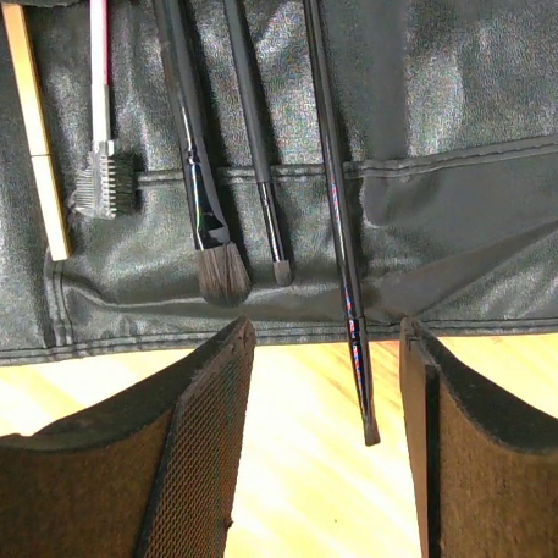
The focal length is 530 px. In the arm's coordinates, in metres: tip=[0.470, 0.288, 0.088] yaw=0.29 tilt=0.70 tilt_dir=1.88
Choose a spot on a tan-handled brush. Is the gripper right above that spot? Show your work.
Tan-handled brush: at (21, 51)
Where the gripper would land: (336, 288)
Offset right in the image ~ -0.115 m
Offset up in the image ~ 0.089 m
Image right, in the arm's axes = (cos(yaw), sin(yaw)) = (cos(0.29), sin(0.29)) = (0.958, 0.286)
Image up, in the arm's axes = (-sin(yaw), cos(yaw)) = (-0.286, 0.958)
Move = offset right * image right + offset up * image up = -0.115 * (0.958, 0.286) + 0.089 * (-0.286, 0.958) = (-0.136, 0.052) m
Target = tip + move = (0.470, 0.288) + (-0.136, 0.052) = (0.334, 0.340) m
Distance to move = sqrt((-0.136)**2 + 0.052**2) = 0.146 m
Lined up (within 0.02 m)? 0.146 >= 0.02, so no
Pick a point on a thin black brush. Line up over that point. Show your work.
Thin black brush: at (222, 270)
Where the gripper would land: (336, 288)
Offset right in the image ~ -0.045 m
Offset up in the image ~ 0.008 m
Image right, in the arm's axes = (cos(yaw), sin(yaw)) = (cos(0.29), sin(0.29)) = (0.958, 0.286)
Image up, in the arm's axes = (-sin(yaw), cos(yaw)) = (-0.286, 0.958)
Move = offset right * image right + offset up * image up = -0.045 * (0.958, 0.286) + 0.008 * (-0.286, 0.958) = (-0.045, -0.005) m
Target = tip + move = (0.470, 0.288) + (-0.045, -0.005) = (0.425, 0.283) m
Distance to move = sqrt((-0.045)**2 + (-0.005)**2) = 0.045 m
Lined up to begin with (within 0.02 m)? 0.045 >= 0.02, so no
